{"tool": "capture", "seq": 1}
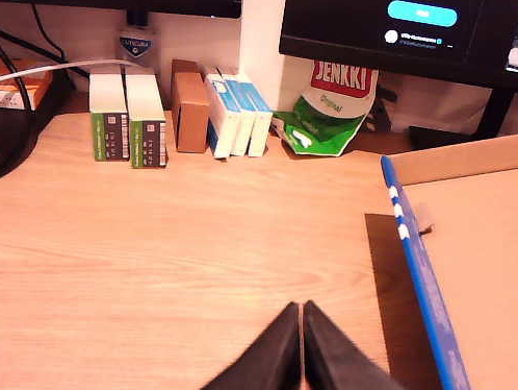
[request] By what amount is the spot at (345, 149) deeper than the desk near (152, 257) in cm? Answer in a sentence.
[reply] The depth of the spot at (345, 149) exceeds that of the desk near (152, 257) by 21.4 cm.
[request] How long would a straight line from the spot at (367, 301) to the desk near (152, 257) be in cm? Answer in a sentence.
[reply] The estimated distance from the desk near (152, 257) to the spot at (367, 301) is 16.0 cm.
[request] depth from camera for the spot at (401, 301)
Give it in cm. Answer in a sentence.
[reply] The distance between the lens and the spot at (401, 301) is 33.6 cm.
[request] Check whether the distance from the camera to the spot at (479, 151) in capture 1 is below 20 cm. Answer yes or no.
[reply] no
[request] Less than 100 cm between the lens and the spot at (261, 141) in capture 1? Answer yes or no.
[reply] yes
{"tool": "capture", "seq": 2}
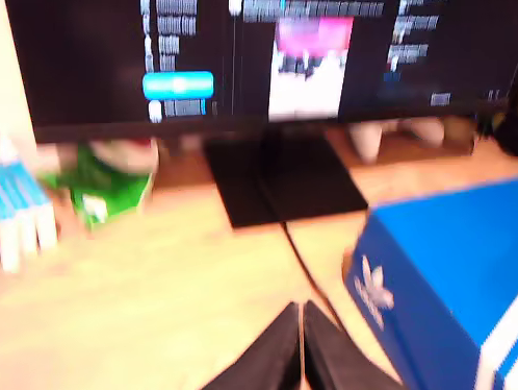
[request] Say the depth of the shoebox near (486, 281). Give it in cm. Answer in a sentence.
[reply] The distance between the camera and the shoebox near (486, 281) comes out to 37.0 cm.
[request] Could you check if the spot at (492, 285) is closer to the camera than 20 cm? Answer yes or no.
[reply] no
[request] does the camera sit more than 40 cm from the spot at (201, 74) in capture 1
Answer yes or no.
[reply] yes
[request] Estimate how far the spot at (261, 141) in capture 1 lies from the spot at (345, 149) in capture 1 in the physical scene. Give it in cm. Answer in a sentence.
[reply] Between the spot at (345, 149) in capture 1 and the spot at (261, 141) in capture 1, the distance is 11.4 cm.
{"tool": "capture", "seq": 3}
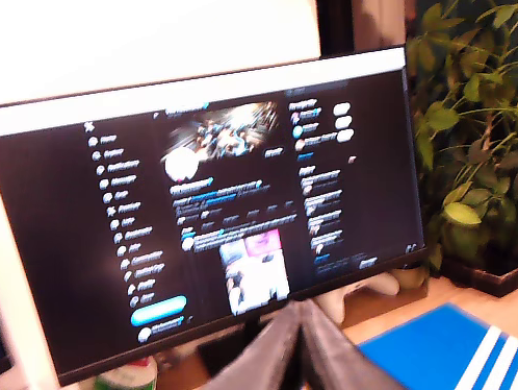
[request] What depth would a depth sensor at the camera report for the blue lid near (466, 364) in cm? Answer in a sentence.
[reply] The camera is separated from the blue lid near (466, 364) by 48.3 cm.
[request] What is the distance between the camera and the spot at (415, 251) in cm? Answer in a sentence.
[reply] The spot at (415, 251) appears at a camera distance of 73.2 cm.
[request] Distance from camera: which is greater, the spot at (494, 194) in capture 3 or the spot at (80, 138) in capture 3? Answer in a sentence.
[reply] Given the spot at (494, 194) in capture 3 and the spot at (80, 138) in capture 3, the farther one from the lens is the spot at (494, 194) in capture 3.
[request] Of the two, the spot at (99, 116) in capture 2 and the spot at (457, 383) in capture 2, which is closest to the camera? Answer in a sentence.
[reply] Of the spot at (99, 116) in capture 2 and the spot at (457, 383) in capture 2, the shallower in depth is the spot at (457, 383) in capture 2.
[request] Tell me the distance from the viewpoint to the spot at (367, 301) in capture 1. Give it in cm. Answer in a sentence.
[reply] Measured from the camera, the spot at (367, 301) in capture 1 is 33.2 cm away.
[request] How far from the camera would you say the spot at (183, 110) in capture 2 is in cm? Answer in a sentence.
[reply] Seen from the camera, the spot at (183, 110) in capture 2 lies at a depth of 47.9 cm.
